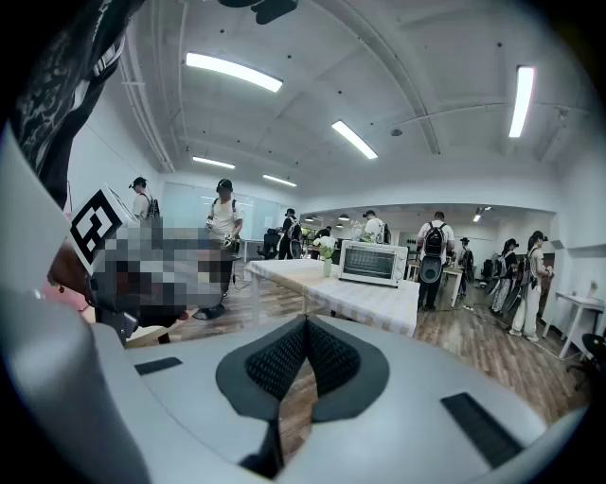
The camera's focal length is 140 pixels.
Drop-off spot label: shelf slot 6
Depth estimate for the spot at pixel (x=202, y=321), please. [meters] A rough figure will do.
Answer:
About 1.4 m from the camera.
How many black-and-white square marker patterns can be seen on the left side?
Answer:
There is one black-and-white marker pattern.
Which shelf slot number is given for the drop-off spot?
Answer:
Slot 6
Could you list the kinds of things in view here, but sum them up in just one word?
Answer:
Furnishings
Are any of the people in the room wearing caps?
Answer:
Yes, some are.
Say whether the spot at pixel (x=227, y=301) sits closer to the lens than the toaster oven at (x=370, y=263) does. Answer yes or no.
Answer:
No
